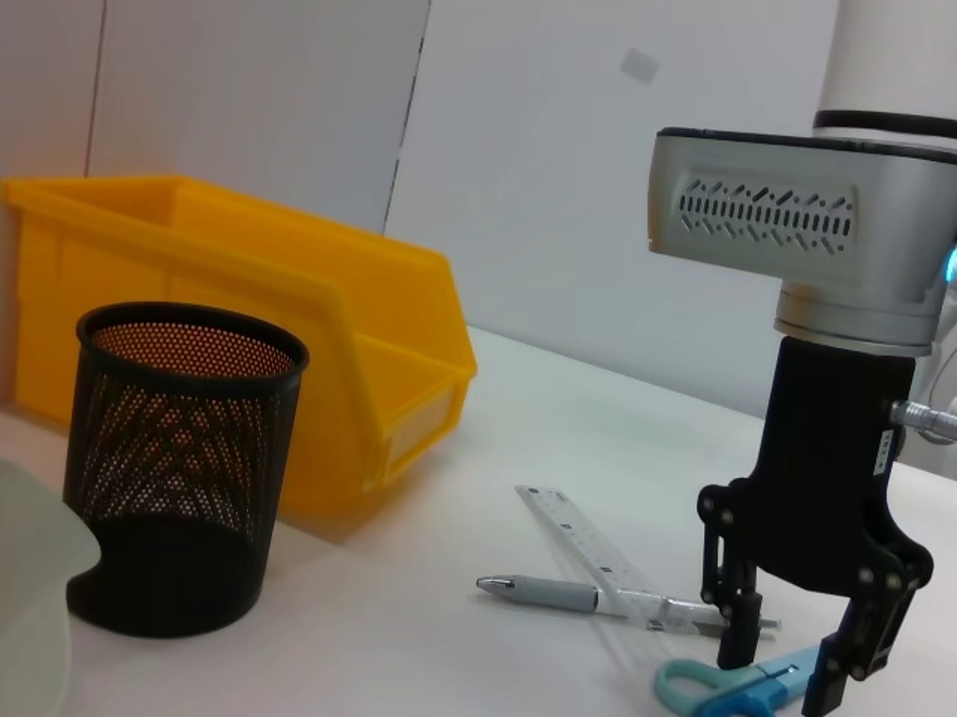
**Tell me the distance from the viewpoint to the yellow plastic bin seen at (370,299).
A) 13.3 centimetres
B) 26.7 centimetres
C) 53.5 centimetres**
C) 53.5 centimetres

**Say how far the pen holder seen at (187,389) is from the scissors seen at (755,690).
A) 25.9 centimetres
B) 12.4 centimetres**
A) 25.9 centimetres

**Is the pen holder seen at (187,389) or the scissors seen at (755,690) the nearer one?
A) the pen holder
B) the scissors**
A) the pen holder

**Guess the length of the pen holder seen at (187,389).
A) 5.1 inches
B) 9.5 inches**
A) 5.1 inches

